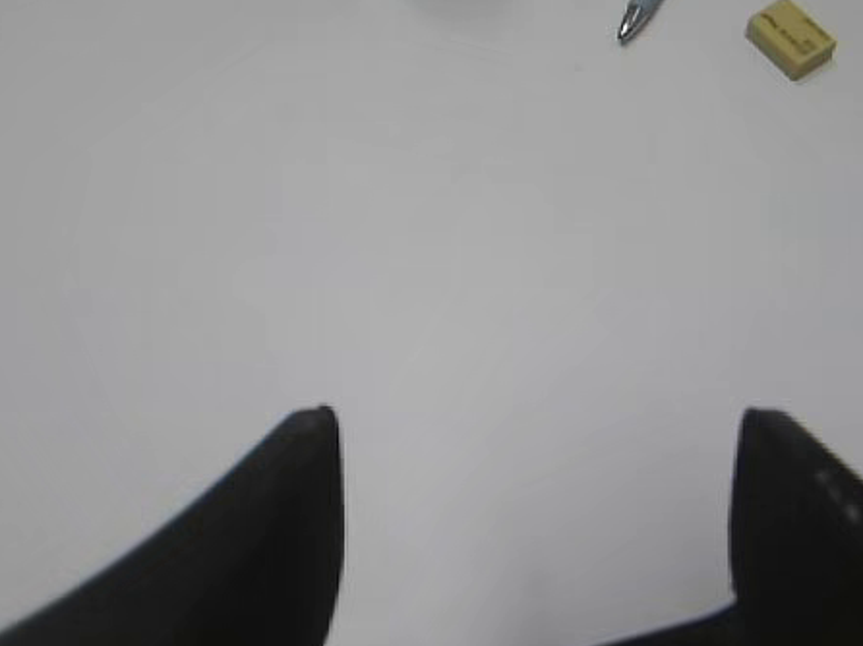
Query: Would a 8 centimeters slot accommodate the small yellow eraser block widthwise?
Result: Yes
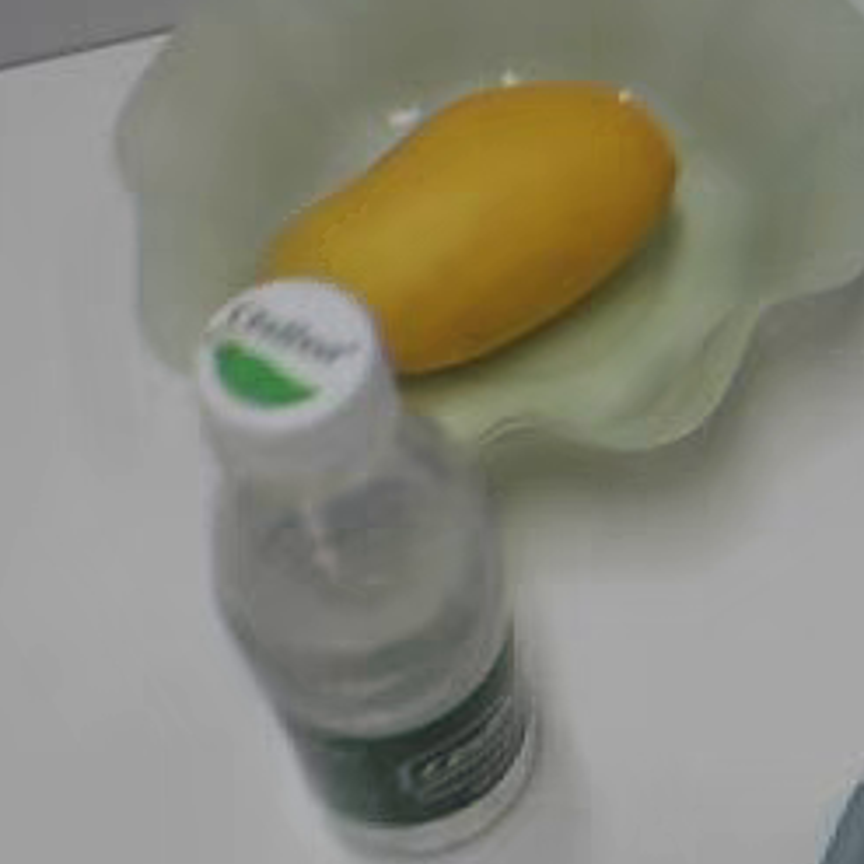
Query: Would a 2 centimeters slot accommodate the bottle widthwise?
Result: No
